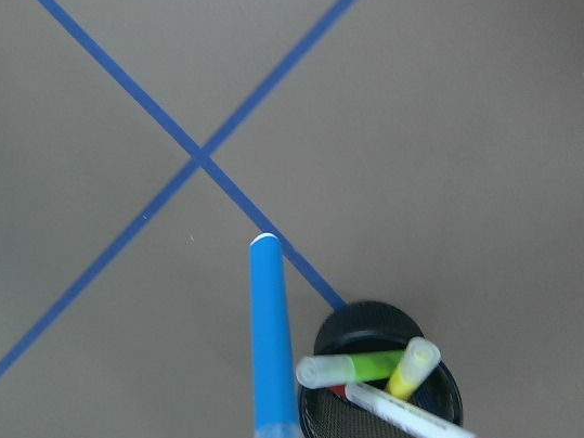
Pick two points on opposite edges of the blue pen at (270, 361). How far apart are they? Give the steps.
True span ≈ 1.4 cm
Endpoints: (253, 363), (292, 360)
Apparent span = √((292 − 253)² + (363 − 360)²) = 39 px
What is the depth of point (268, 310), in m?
0.198
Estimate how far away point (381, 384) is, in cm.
32.9
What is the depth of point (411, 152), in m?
0.361
